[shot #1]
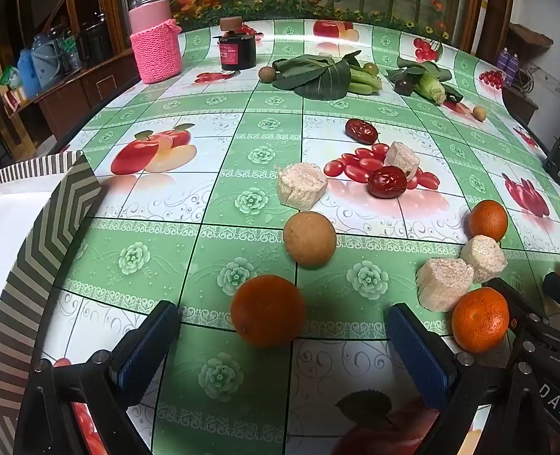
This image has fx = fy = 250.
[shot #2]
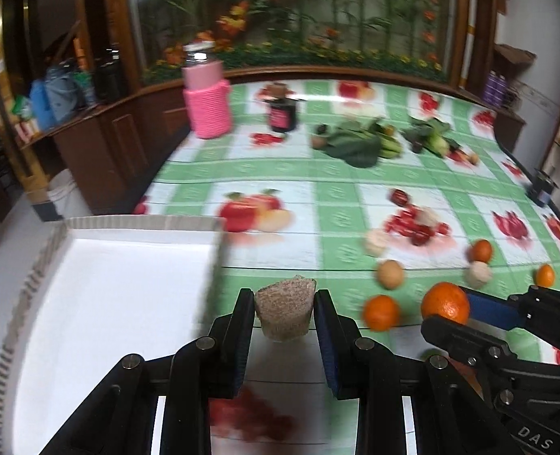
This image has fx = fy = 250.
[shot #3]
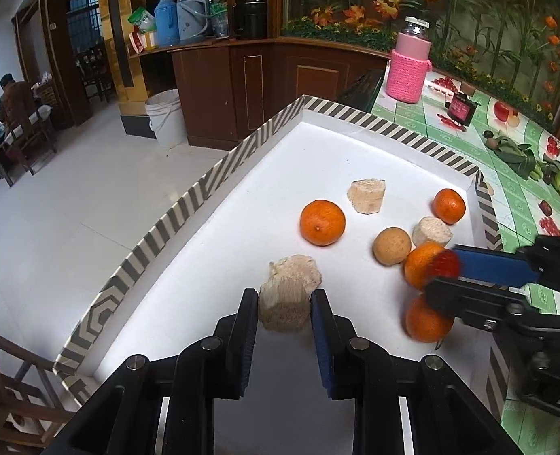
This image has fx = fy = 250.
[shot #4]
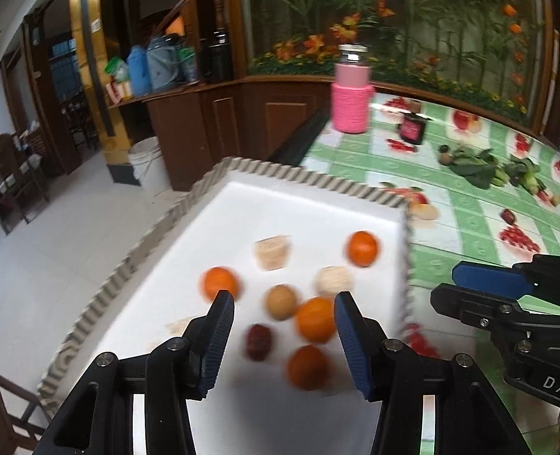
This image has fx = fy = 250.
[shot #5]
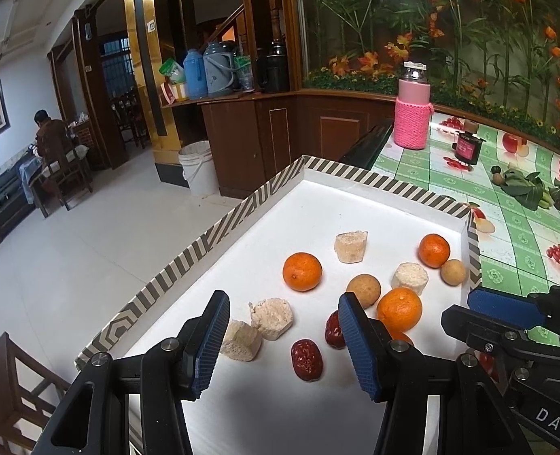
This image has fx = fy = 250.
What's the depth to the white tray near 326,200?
0.293 m
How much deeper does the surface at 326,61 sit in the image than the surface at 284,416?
1.057 m
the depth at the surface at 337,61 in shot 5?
1.145 m
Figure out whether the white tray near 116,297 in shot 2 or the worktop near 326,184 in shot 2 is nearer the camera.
the white tray
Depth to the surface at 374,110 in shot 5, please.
1.151 m
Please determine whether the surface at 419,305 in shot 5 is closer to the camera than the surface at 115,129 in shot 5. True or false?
true
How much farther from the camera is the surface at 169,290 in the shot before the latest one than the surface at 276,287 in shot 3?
0.084 m
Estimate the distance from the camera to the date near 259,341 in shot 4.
0.157 m
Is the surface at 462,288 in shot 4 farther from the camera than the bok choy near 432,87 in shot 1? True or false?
false
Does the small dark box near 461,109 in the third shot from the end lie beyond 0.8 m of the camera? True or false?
false
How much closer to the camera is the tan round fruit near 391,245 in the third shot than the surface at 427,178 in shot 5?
0.209 m
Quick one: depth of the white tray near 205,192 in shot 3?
0.161 m
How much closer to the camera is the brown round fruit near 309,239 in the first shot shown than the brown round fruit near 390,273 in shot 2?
0.087 m
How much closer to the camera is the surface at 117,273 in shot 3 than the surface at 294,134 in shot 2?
0.330 m
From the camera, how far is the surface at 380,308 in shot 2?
0.175 m
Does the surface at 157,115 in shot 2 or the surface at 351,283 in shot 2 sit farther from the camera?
the surface at 157,115 in shot 2
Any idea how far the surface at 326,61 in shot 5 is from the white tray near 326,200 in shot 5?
1.286 m
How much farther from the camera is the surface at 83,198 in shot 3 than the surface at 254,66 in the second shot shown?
0.268 m
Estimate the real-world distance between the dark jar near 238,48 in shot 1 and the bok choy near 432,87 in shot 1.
0.287 m
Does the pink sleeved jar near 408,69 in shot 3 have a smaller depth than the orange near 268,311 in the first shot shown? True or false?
false
